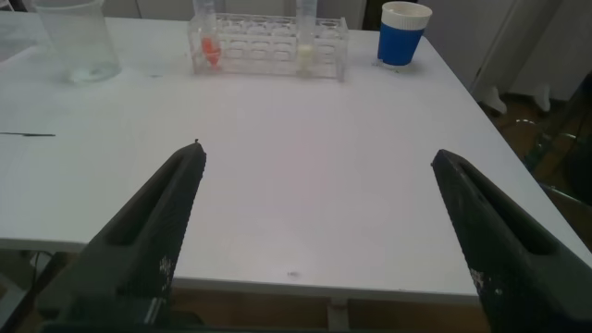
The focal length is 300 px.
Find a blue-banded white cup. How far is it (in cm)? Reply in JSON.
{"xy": [405, 15], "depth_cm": 45.0}
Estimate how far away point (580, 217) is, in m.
1.16
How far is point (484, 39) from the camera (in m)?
1.41
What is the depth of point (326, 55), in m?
0.47
